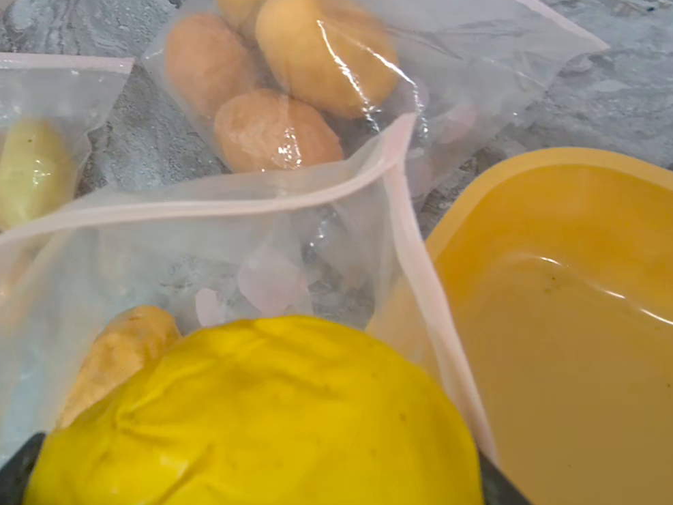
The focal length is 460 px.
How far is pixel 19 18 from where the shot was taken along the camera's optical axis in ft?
1.42

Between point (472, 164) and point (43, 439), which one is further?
point (472, 164)

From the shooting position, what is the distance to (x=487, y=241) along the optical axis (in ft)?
0.83

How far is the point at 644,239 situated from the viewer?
0.785 ft

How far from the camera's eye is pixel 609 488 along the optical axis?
0.24 meters

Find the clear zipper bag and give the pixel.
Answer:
[158, 248]

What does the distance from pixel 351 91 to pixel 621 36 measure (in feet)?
0.59

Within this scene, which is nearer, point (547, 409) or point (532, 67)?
point (547, 409)

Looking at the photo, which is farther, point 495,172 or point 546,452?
point 546,452

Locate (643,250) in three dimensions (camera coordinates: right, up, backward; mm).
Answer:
(137, 4, -245)

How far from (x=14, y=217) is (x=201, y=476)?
29.9 centimetres

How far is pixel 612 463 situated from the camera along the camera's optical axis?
0.24 m

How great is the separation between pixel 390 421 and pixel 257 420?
20 mm

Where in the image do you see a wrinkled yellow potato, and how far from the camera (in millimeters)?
(257, 415), 69 millimeters

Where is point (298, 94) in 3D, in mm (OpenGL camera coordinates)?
(-24, 90, -271)

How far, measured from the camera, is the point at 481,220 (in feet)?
0.75

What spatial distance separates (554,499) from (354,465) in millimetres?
204

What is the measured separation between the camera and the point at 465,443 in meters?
0.08

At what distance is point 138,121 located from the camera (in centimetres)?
35.0
